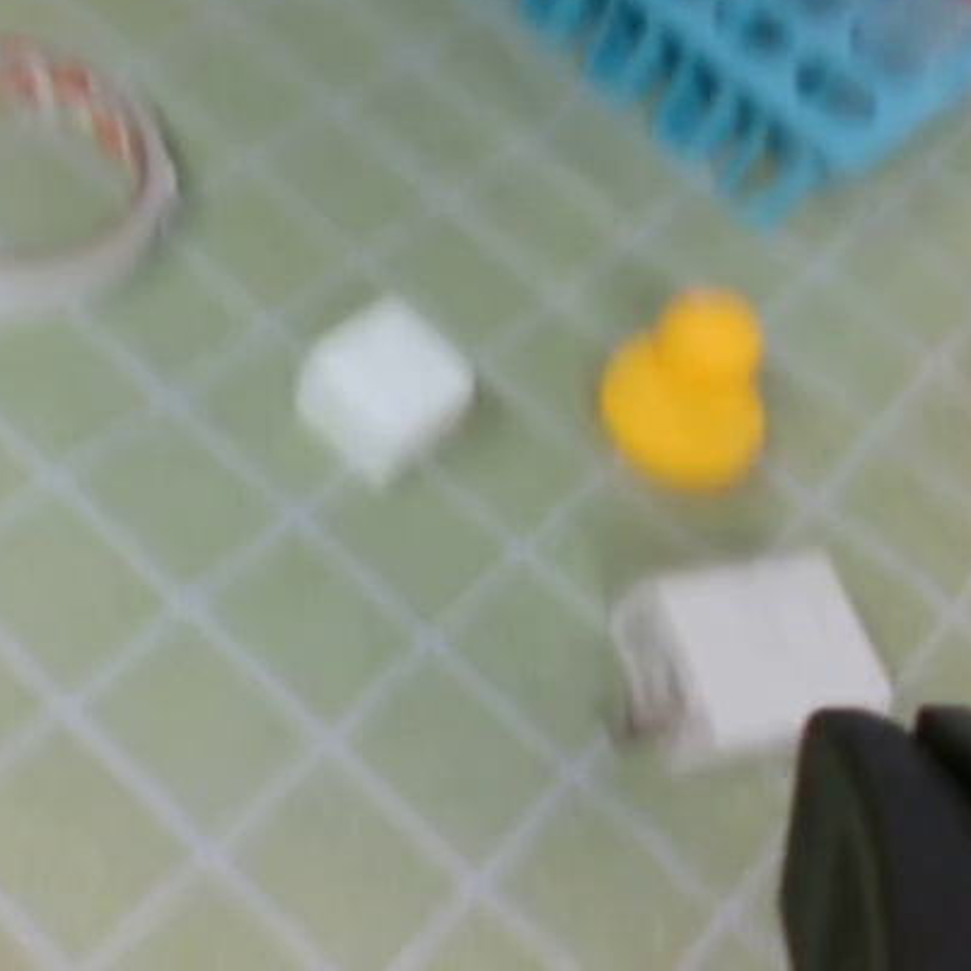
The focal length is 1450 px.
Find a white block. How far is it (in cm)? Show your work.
Location: (745, 648)
Endpoints: (627, 682), (868, 633)
Size in the image = sqrt((868 - 627)**2 + (682 - 633)**2) = 246 px
Physical size ~ 6.2 cm
Depth = focal length * physical size / size in the image = 1450 * 6.2 / 246 = 36.5 cm
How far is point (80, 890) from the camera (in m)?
0.325
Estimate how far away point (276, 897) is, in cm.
33.3
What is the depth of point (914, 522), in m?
0.436
